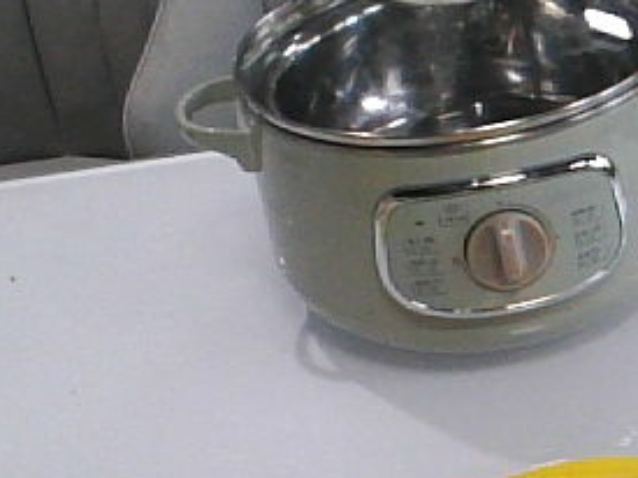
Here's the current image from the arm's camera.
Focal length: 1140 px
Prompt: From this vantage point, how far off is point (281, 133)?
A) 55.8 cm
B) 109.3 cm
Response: A

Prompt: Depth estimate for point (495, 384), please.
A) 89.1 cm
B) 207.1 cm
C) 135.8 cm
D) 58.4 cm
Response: D

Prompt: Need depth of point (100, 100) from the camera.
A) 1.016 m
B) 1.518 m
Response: B

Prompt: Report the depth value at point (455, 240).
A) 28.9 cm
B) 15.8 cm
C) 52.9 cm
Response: C

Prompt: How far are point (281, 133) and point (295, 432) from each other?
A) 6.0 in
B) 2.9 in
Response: A

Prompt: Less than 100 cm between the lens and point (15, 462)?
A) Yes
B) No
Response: A

